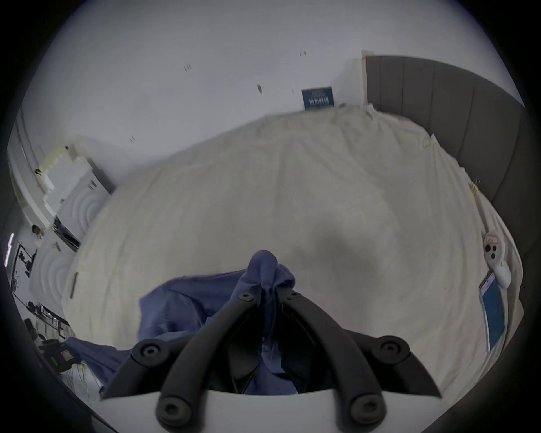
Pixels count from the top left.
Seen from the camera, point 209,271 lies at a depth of 25.9 centimetres.
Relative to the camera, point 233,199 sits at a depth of 35.8 centimetres.
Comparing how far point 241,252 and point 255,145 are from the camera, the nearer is point 241,252.
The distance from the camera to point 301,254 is 23.7 centimetres.
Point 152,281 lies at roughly 27.1 centimetres from the camera.
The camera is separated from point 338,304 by 17.9 centimetres.
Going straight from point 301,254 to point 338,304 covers 9.2 centimetres.
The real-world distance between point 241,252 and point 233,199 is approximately 14.0 centimetres.
